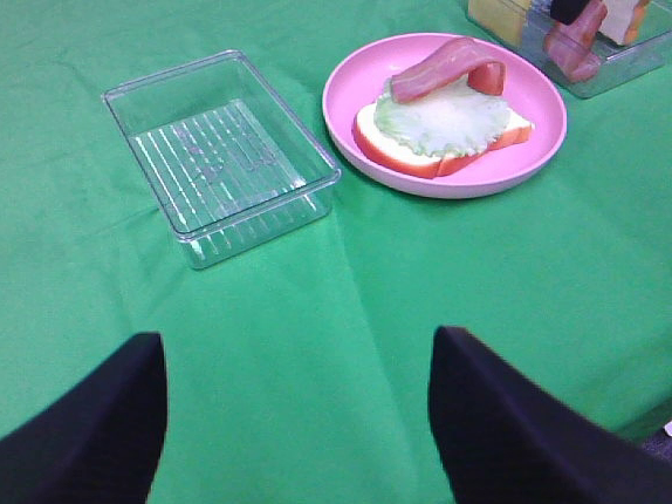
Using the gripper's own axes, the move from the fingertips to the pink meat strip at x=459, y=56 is 150 mm right, 24 mm up and 420 mm forward.
